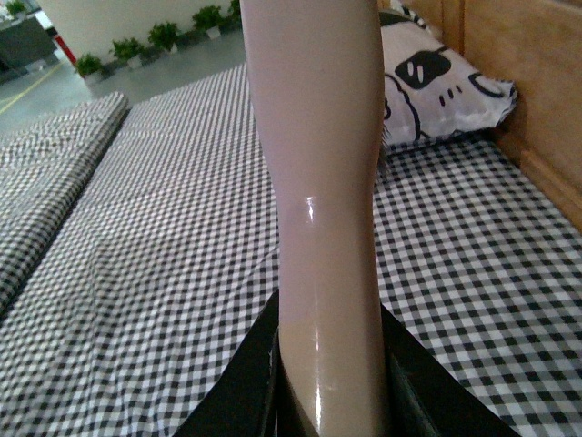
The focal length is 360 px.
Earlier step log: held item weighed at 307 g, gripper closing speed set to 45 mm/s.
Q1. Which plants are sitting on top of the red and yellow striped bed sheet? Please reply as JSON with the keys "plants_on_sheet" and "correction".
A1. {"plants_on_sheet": [], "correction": "The sheet has a small dark and white check, not red and yellow stripes, and the plants are in the background beyond it."}

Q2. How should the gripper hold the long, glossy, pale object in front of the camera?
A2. Grip it firmly but gently on both sides, as its smooth surface could slip.

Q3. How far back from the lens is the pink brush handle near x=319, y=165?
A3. 8.8cm

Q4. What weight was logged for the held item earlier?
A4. 307 g

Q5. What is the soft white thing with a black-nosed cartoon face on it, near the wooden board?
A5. A pillow

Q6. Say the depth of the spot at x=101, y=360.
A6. 56.8cm

